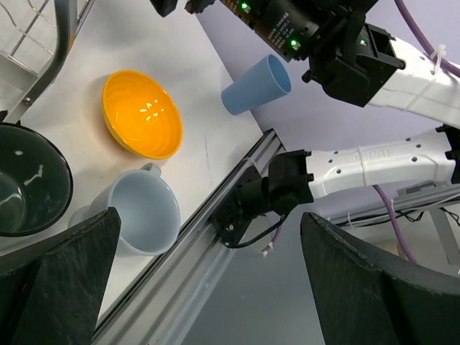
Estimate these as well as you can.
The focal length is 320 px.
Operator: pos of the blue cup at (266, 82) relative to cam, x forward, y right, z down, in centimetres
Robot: 61.0, 8.4, -18.3
